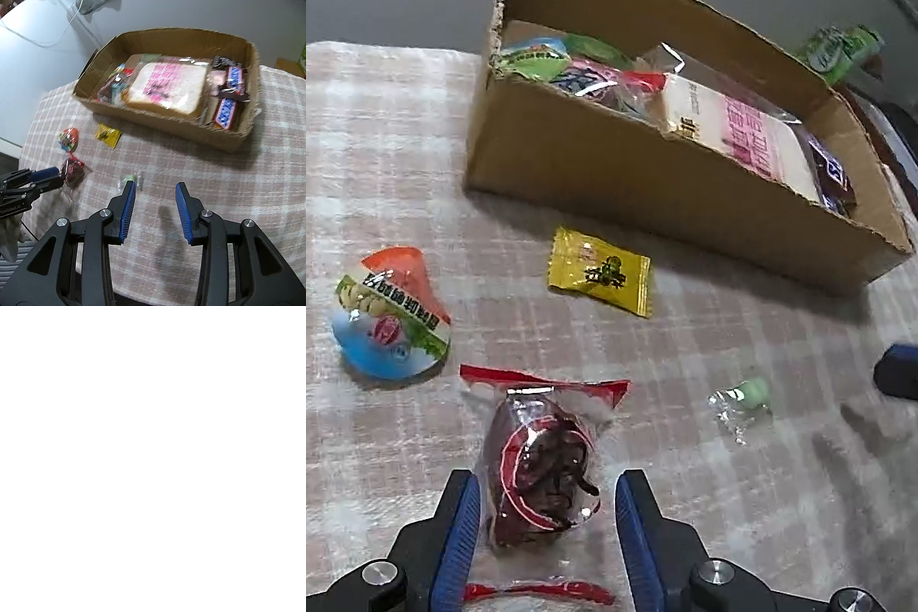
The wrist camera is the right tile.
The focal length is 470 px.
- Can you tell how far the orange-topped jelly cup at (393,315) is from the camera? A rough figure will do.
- The z-distance from the camera to the orange-topped jelly cup at (393,315) is 136 mm.
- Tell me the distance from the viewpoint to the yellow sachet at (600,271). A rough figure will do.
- The estimated depth of the yellow sachet at (600,271) from the camera is 194 mm.
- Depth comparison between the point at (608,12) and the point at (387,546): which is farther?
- Comparing how far the point at (608,12) and the point at (387,546) are from the camera, the farther is the point at (608,12).
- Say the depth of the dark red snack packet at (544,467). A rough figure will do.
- From where the picture was taken, the dark red snack packet at (544,467) is about 124 mm away.
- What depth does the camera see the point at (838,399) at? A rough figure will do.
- The camera is separated from the point at (838,399) by 247 mm.
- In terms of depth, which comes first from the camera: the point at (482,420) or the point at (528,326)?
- Of the point at (482,420) and the point at (528,326), the one in front from the camera's view is the point at (482,420).
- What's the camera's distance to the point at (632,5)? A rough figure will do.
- Looking through the camera, the point at (632,5) is about 267 mm away.
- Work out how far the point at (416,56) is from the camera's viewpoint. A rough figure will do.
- The camera is separated from the point at (416,56) by 220 mm.
